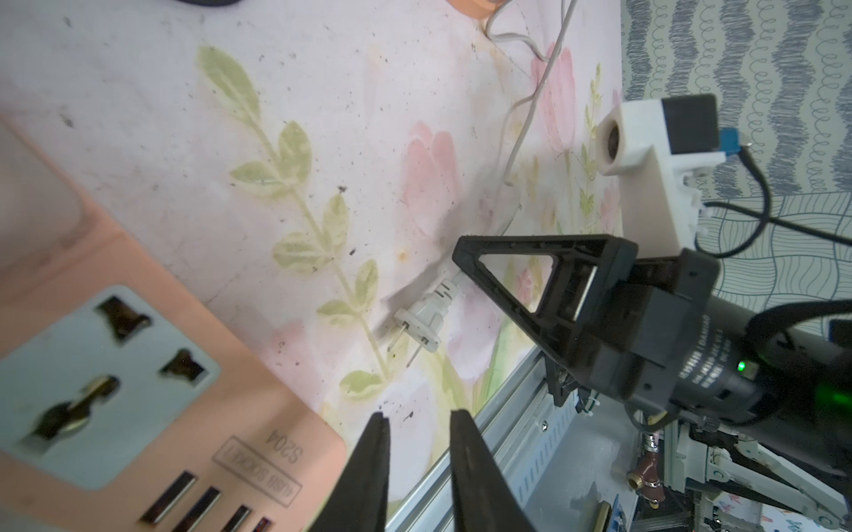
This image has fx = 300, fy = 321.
whats the distance gripper tips -> the peach-orange power strip at [116, 368]
(Unit: m) Tell me briefly.
Answer:
0.081 meters away.
Along the approach vector, what's the offset from the TCP to the two-pin plug at [422, 318] (m)? Tell me briefly.
Answer:
0.077 meters ahead.
